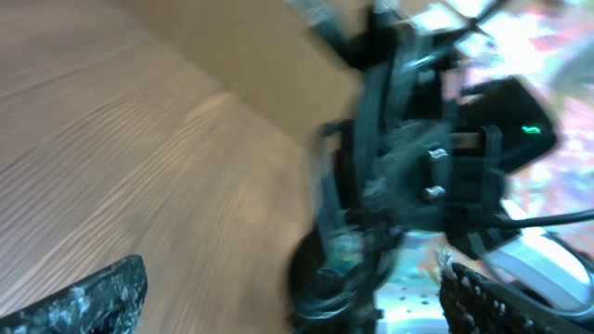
- depth of the point at (108, 137) (mm): 518
- farther of the point at (432, 279) and the point at (425, 96): point at (432, 279)
- lens-to-point at (574, 90) distance (mm): 729
- the point at (136, 309) range from camera (mm): 90
- depth at the point at (81, 13) (mm): 672
- depth at the point at (418, 276) (mm): 1192
- range the point at (136, 309) to the point at (425, 96) (mm): 178
